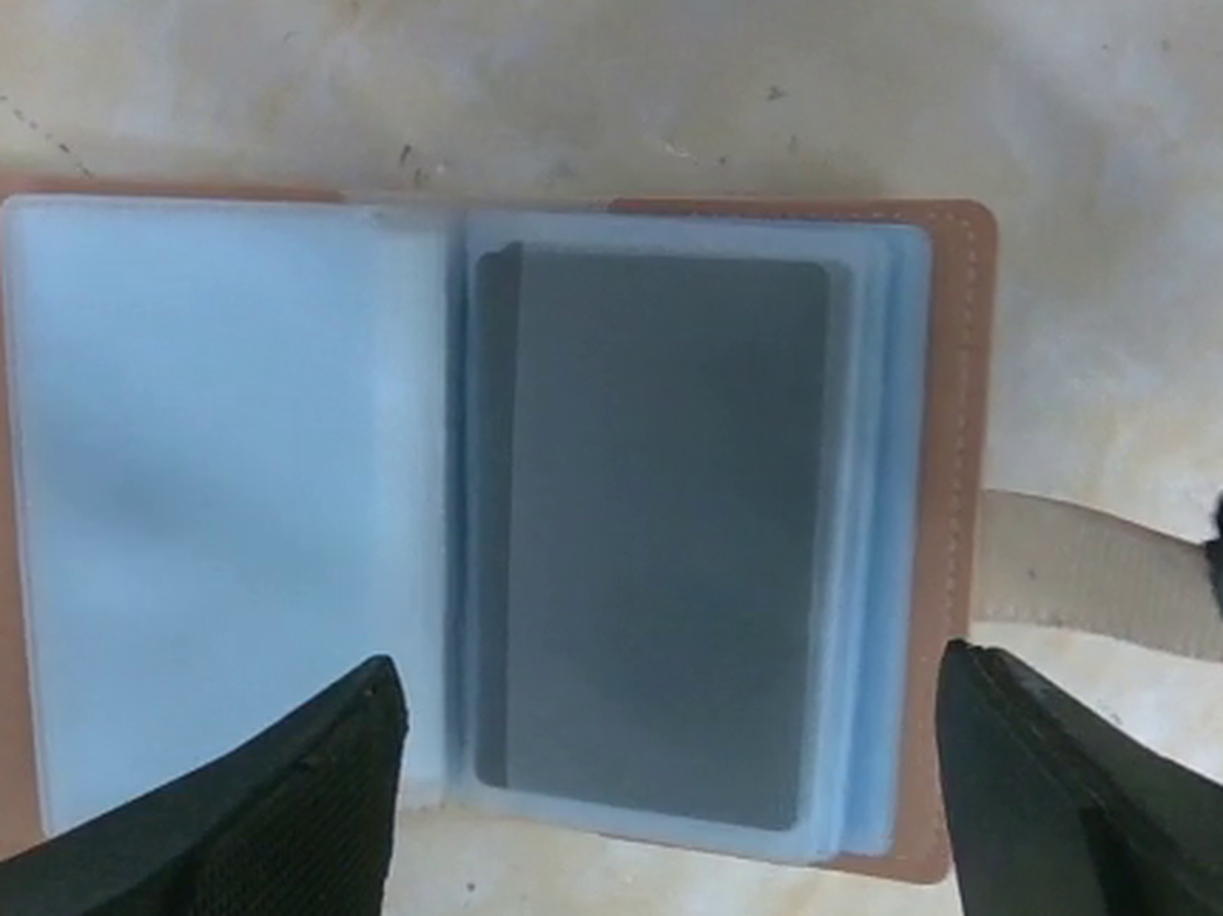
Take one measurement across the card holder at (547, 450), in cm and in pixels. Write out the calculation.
True size ≈ 9.4 cm
Edges: (444, 797), (458, 206)
Apparent size = √((458 − 444)² + (797 − 206)²) = 591 px
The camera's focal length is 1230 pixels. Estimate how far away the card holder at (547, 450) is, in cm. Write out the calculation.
Depth = focal length × true size ÷ apparent size = 1230 × 9.4 ÷ 591 = 19.6 cm
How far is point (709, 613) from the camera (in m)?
0.184
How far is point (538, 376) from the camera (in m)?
0.183
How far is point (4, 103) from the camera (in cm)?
17.7
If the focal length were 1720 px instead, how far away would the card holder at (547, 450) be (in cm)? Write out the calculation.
Depth = focal length × true size ÷ apparent size = 1720 × 9.4 ÷ 591 = 27.4 cm
